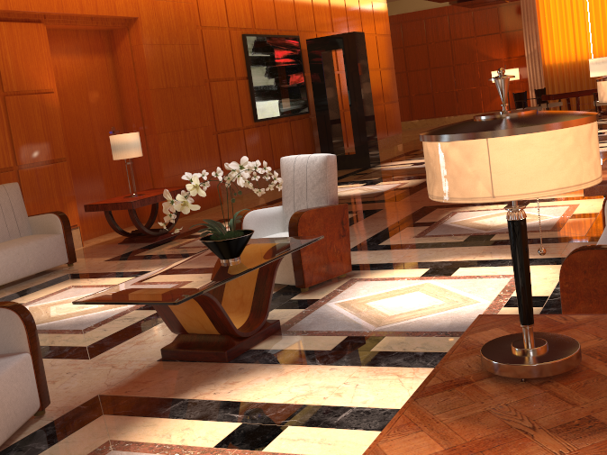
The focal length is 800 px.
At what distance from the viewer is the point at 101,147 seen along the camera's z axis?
10.6 metres

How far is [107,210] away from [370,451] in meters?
7.68

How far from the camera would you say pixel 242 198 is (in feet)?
41.0

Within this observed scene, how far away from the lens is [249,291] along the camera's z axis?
16.5 feet

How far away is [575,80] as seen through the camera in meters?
23.6

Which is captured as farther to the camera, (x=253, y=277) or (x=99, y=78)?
(x=99, y=78)

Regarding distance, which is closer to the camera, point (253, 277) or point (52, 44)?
point (253, 277)

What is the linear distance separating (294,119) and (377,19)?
5.27 m

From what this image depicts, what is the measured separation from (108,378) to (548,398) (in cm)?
316

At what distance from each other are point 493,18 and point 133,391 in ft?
73.7

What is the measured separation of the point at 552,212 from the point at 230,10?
23.3 ft

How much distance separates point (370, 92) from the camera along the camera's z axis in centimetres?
1490

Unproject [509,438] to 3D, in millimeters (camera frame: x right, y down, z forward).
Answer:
(455, 465, 1758)

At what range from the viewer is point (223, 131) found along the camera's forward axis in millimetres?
12530

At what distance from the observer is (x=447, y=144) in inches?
76.3

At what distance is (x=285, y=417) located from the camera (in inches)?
143

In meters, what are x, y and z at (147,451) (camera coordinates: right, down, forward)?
(-0.67, 0.96, 3.49)

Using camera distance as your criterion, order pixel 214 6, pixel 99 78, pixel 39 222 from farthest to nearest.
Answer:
pixel 214 6 > pixel 99 78 > pixel 39 222

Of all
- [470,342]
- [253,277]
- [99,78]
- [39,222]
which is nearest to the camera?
[470,342]

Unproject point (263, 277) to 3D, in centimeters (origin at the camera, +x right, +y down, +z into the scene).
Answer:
(-25, 31, 502)

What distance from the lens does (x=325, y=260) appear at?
236 inches

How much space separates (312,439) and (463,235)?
4149 mm

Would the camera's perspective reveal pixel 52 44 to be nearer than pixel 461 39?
Yes
